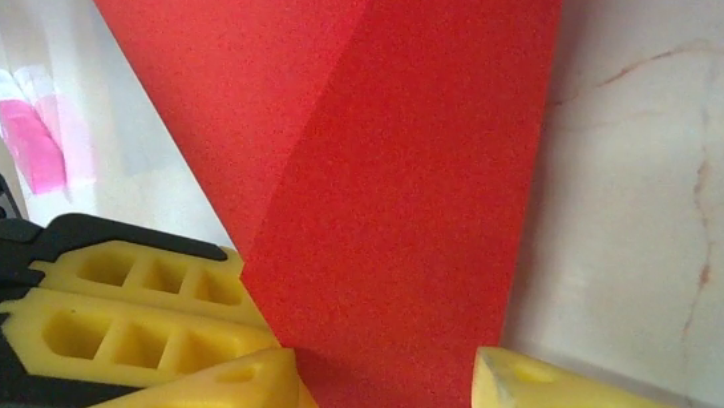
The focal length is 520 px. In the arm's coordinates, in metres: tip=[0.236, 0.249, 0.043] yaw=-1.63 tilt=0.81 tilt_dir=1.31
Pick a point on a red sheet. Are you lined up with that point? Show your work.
Red sheet: at (335, 35)
Going straight down, the gripper lands at: (419, 353)
Offset right in the picture ≈ -0.030 m
Offset up in the picture ≈ 0.057 m
Picture right, in the arm's axes = (cos(yaw), sin(yaw)) = (cos(-1.63), sin(-1.63)) = (-0.059, -0.998)
Picture up, in the arm's axes = (-sin(yaw), cos(yaw)) = (0.998, -0.059)
Move = offset right * picture right + offset up * picture up = -0.030 * (-0.059, -0.998) + 0.057 * (0.998, -0.059) = (0.059, 0.027) m
Goal = tip + move = (0.236, 0.249) + (0.059, 0.027) = (0.295, 0.276) m
Distance to move = sqrt(0.059^2 + 0.027^2) = 0.065 m
Lined up (within 0.02 m)? 0.065 >= 0.02, so no
